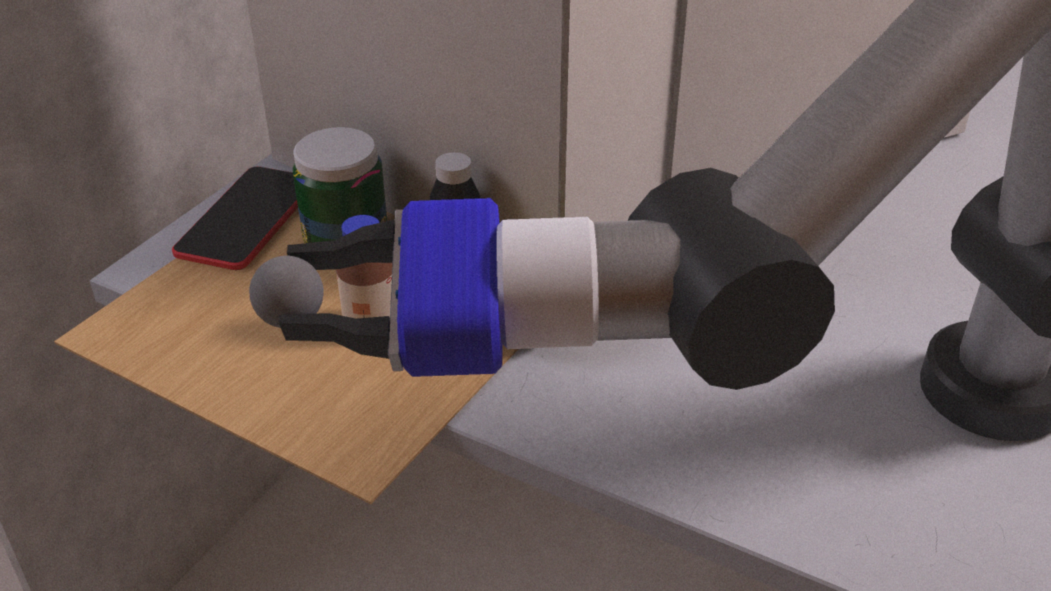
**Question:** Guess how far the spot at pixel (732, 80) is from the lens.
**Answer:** Around 40.3 in.

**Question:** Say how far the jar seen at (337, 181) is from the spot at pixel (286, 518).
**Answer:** Around 43.1 in.

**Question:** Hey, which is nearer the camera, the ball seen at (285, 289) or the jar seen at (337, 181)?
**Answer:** The ball.

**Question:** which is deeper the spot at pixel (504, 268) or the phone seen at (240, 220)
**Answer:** The phone seen at (240, 220).

